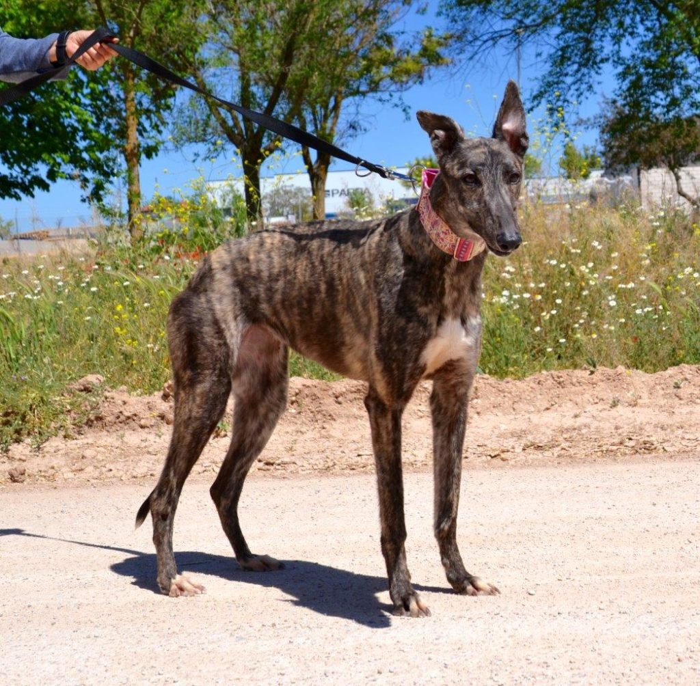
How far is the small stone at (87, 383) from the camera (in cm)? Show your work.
Edges: (73, 390), (102, 376)
True span ≈ 26.6 cm
Apparent span = √((102 - 73)² + (390 - 376)²) = 32 px
Focal length ≈ 920 px
Depth = focal length × true span / apparent span = 920 × 26.6 / 32 = 764.8 cm
